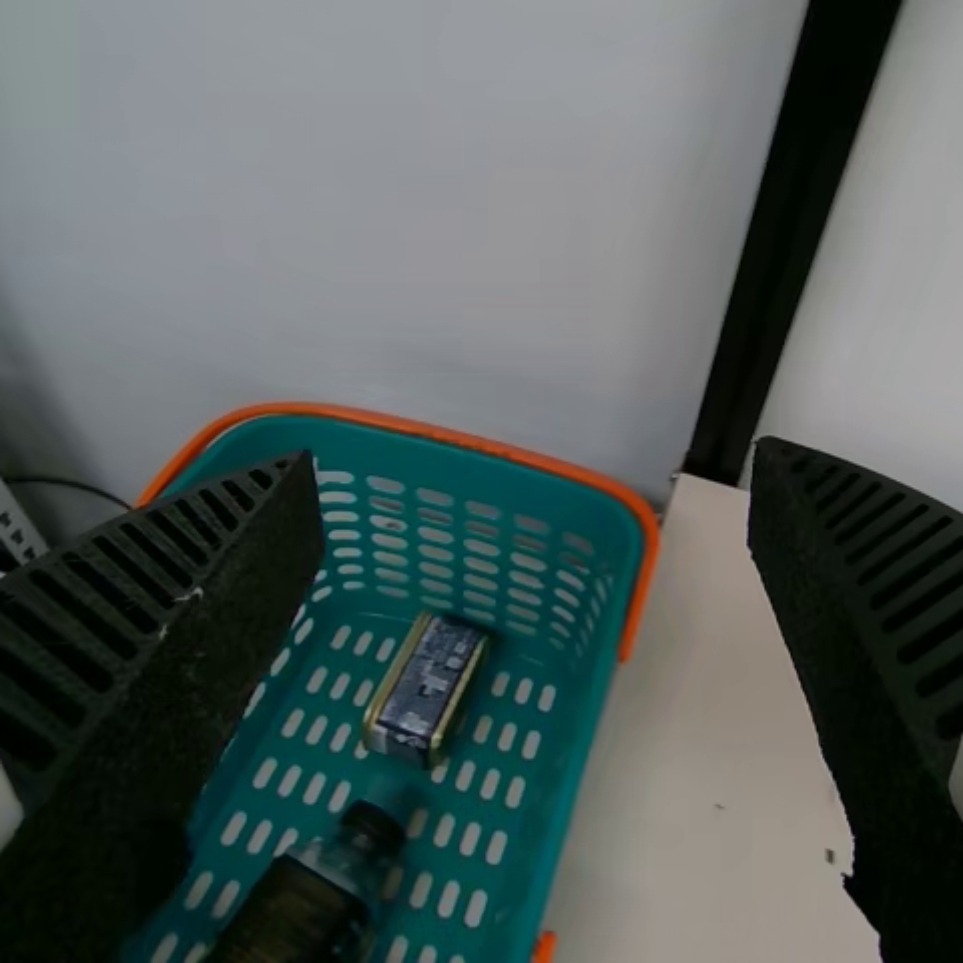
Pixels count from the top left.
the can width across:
5.1 centimetres
